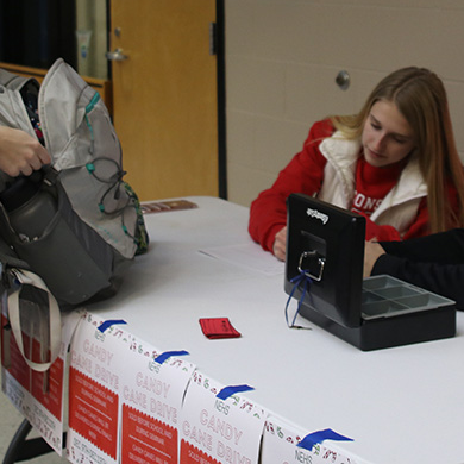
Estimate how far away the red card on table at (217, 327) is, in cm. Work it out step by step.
Edges: (202, 333), (238, 331)
Physical size ≈ 6.1 cm
Apparent size = sqrt((238 - 202)^2 + (333 - 331)^2) = 36 px
Focal length ≈ 940 px
Distance from the camera = focal length * physical size / apparent size = 940 * 6.1 / 36 = 159.3 cm
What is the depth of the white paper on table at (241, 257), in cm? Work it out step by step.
Edges: (202, 248), (283, 274)
Physical size ≈ 18.5 cm
Apparent size = sqrt((283 - 202)^2 + (274 - 248)^2) = 85 px
Distance from the camera = focal length * physical size / apparent size = 940 * 18.5 / 85 = 204.6 cm
